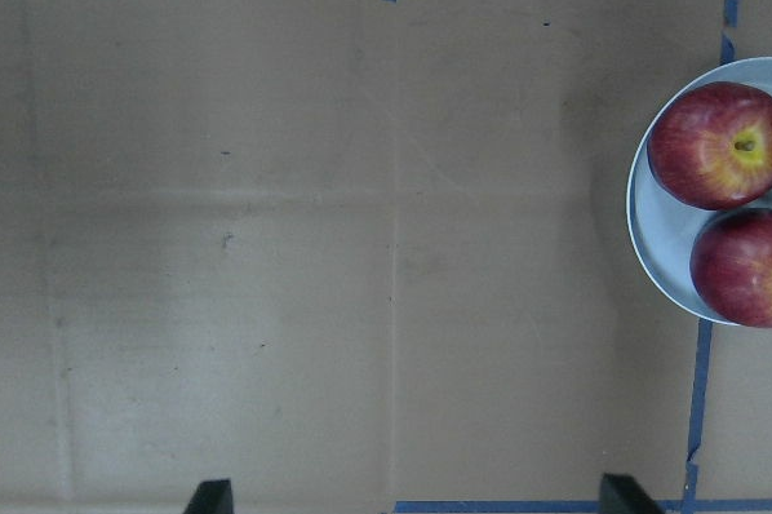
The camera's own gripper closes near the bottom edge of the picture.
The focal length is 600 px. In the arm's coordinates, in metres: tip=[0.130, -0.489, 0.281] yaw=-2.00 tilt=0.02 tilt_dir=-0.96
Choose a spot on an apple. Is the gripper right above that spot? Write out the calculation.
Apple: pixel (714, 142)
Spot straight below the gripper: (383, 322)
Error right in the picture ≈ 0.198 m
Error up in the picture ≈ 0.115 m
Picture right, in the arm's axes = (cos(yaw), sin(yaw)) = (cos(-2.00), sin(-2.00)) = (-0.416, -0.909)
Picture up, in the arm's axes = (-sin(yaw), cos(yaw)) = (0.909, -0.416)
Move = error right * picture right + error up * picture up = 0.198 * (-0.416, -0.909) + 0.115 * (0.909, -0.416) = (0.022, -0.228) m
New position = tip + move = (0.130, -0.489) + (0.022, -0.228) = (0.152, -0.717) m
Distance to move = sqrt(0.022^2 + (-0.228)^2) = 0.229 m
Lined up (within 0.02 m)? 0.229 >= 0.02, so no
